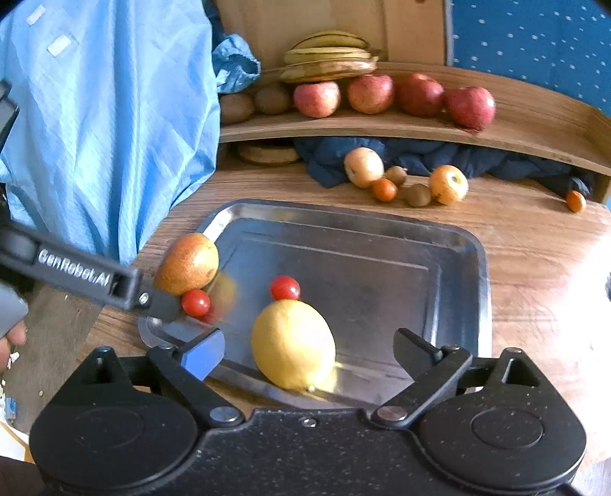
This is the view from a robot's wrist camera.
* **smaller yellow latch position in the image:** Not in view
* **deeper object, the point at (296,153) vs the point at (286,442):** The point at (296,153)
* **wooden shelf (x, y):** (381,126)
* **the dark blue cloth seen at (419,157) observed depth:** 14 inches
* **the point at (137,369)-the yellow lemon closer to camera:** The point at (137,369)
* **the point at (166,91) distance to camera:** 12 inches
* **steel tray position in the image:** (381,244)
